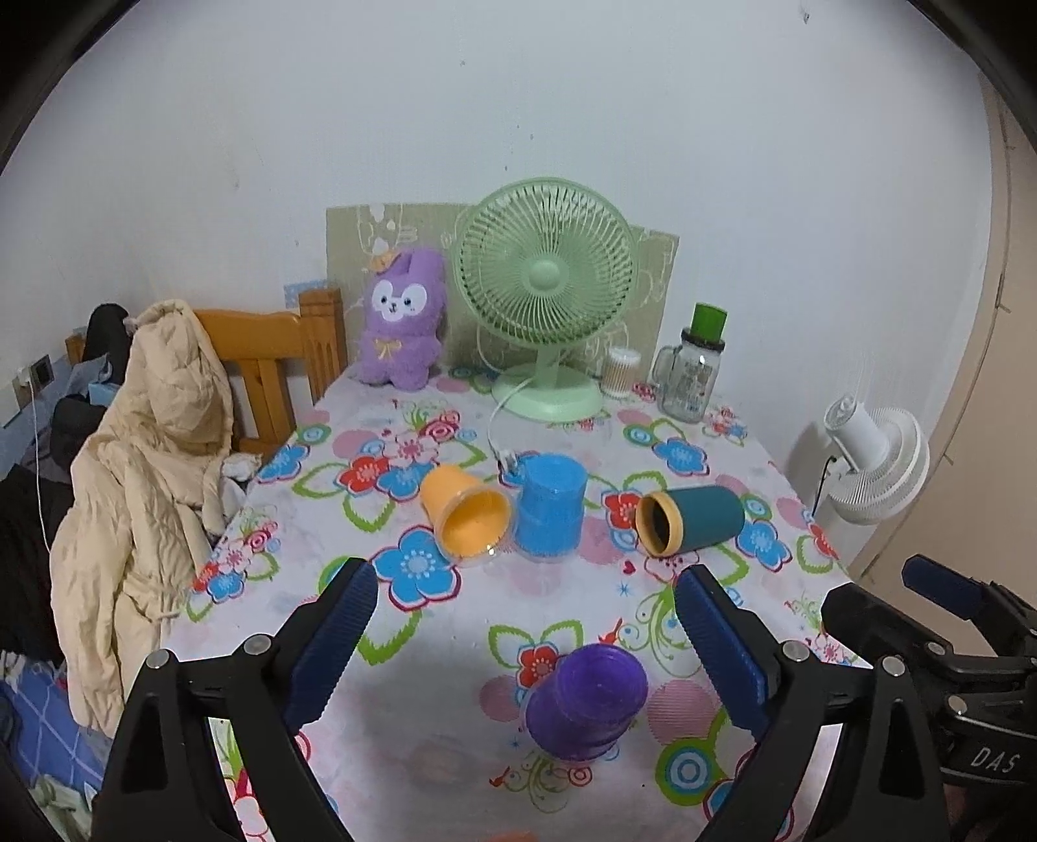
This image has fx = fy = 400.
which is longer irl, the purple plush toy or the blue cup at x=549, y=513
the purple plush toy

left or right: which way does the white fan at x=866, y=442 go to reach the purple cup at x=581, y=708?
left

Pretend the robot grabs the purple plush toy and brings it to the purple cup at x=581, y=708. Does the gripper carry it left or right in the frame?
right

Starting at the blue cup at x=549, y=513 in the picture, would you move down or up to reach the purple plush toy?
up

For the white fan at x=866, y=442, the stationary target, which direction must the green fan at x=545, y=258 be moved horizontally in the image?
right

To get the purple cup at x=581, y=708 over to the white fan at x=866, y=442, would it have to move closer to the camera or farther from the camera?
farther

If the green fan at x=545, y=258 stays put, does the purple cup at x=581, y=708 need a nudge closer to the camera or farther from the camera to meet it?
farther

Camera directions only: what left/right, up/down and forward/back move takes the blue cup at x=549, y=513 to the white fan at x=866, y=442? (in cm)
67.6 cm right, 7.1 cm up, 25.4 cm forward

